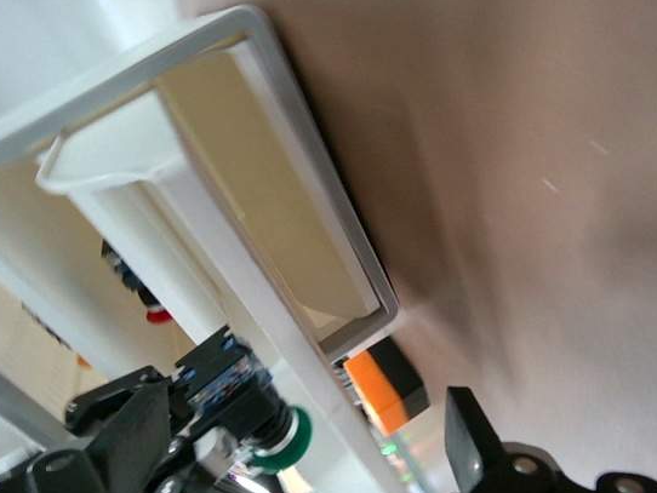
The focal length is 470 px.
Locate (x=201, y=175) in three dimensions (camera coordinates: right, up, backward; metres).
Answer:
(-0.043, 0.024, -0.160)

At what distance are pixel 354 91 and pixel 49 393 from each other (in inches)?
12.95

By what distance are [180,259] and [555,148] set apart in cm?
31.6

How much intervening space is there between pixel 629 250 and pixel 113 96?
0.271 meters

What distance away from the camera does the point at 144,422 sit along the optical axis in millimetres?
134

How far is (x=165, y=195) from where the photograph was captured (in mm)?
158

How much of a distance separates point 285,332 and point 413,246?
118mm

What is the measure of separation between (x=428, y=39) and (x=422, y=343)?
31.5 cm

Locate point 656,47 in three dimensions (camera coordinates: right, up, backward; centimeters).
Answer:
(6.2, 3.8, -8.6)

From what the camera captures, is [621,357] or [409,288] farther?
[409,288]

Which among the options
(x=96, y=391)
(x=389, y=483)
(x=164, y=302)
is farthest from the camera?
(x=164, y=302)

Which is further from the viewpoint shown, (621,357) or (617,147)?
(621,357)

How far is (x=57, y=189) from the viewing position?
0.180 m

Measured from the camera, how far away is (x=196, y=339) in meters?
0.365

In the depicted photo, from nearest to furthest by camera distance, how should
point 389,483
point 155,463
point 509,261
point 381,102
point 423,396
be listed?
1. point 155,463
2. point 509,261
3. point 381,102
4. point 389,483
5. point 423,396

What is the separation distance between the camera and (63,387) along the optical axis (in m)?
0.393

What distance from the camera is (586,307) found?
0.509 ft

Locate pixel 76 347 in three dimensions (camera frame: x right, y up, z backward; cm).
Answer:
(-17.6, -7.0, -33.1)

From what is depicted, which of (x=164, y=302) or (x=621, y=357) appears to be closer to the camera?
(x=621, y=357)

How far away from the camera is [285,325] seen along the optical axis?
202 millimetres

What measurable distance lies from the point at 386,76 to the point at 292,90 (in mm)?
126

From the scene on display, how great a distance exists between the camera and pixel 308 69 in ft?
0.948

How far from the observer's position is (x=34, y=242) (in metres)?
0.332
